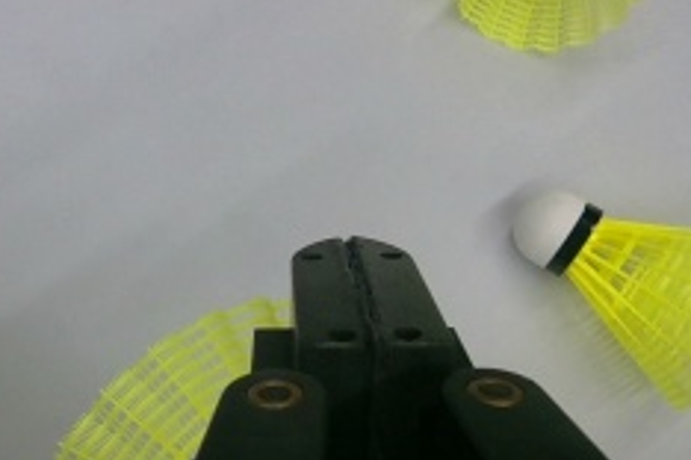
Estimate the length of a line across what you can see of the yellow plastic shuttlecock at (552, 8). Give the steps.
Physical span ≈ 5.8 cm
Edge pixels: (459, 8), (630, 8)
Span in the image = 630 - 459 = 171 px
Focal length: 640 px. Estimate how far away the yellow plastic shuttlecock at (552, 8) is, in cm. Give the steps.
Distance = focal length · physical span / span in the image = 640 · 5.8 / 171 = 21.7 cm
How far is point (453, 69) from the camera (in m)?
0.243
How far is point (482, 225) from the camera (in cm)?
23.7
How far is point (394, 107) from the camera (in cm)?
23.8
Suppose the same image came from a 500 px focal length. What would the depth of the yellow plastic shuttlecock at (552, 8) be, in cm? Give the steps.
Distance = focal length · physical span / span in the image = 500 · 5.8 / 171 = 17.0 cm
